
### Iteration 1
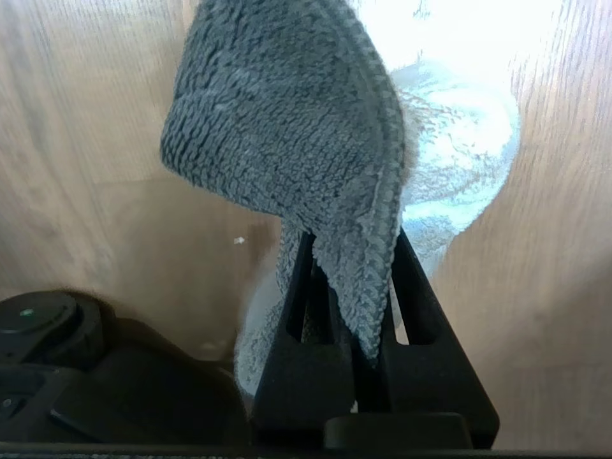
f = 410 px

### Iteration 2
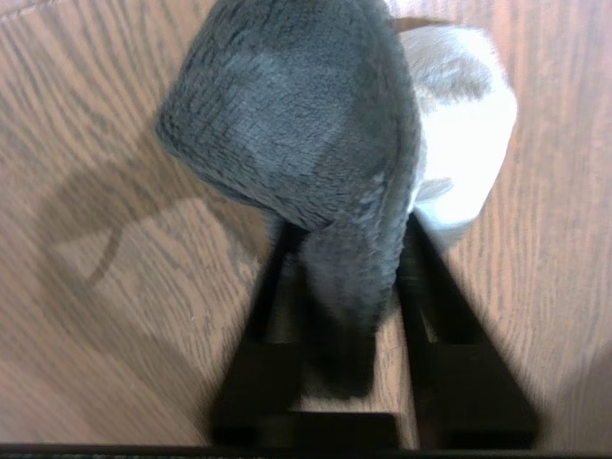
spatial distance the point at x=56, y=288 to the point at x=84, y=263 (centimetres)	2.8
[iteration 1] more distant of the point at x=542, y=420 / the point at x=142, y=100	point at x=542, y=420
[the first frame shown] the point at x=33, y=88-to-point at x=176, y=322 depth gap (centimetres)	11.3

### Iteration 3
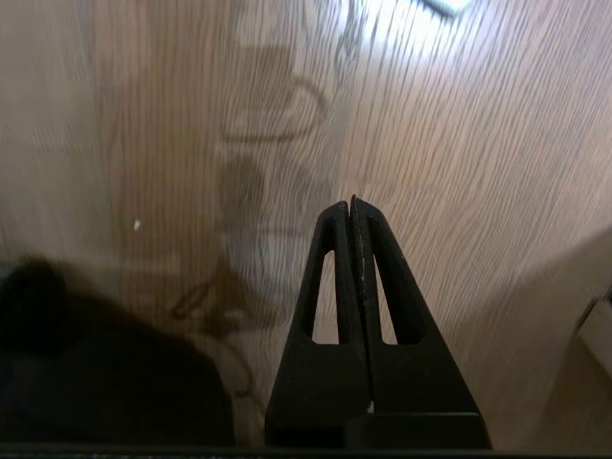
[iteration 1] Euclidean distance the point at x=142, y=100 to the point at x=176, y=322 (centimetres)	27.8
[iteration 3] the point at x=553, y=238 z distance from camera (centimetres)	47.8

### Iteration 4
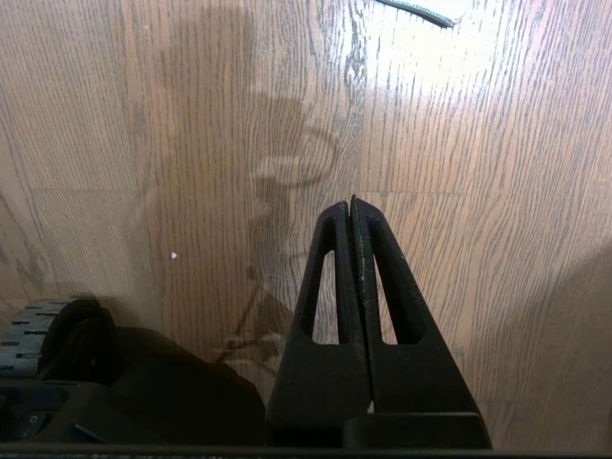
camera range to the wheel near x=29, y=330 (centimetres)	43.6
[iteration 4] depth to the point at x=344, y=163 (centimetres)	44.9
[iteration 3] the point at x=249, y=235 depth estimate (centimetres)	48.4
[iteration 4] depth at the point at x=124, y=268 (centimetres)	51.4
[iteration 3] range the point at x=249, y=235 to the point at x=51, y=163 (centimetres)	22.6
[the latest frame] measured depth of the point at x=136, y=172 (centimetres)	46.4
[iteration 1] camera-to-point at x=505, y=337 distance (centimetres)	53.8
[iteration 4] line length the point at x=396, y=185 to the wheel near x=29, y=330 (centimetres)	42.3
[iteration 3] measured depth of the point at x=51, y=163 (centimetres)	44.2
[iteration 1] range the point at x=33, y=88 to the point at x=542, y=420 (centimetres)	78.1
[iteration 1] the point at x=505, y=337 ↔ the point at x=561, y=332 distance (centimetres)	7.4
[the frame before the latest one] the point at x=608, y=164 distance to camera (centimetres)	43.3
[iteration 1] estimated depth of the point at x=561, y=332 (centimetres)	53.0
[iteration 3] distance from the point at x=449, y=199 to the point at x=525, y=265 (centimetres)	13.8
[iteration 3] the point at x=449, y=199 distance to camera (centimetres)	46.0
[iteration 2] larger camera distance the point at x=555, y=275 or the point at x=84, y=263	point at x=555, y=275
